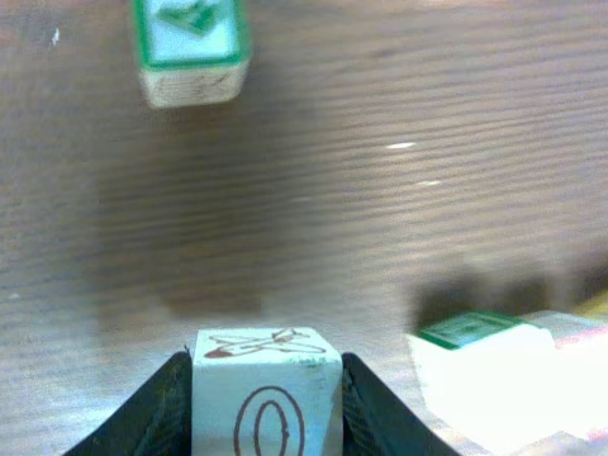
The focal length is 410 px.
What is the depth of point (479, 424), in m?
0.128
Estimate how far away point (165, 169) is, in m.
0.143
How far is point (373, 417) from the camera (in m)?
0.065
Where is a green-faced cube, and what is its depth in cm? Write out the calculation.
Position in the image: (191, 31)
Endpoints: (138, 53), (250, 53)
Span in the image = 250 - 138 = 112 px
True span ≈ 3.1 cm
Distance from the camera = focal length * true span / span in the image = 410 * 3.1 / 112 = 11.3 cm
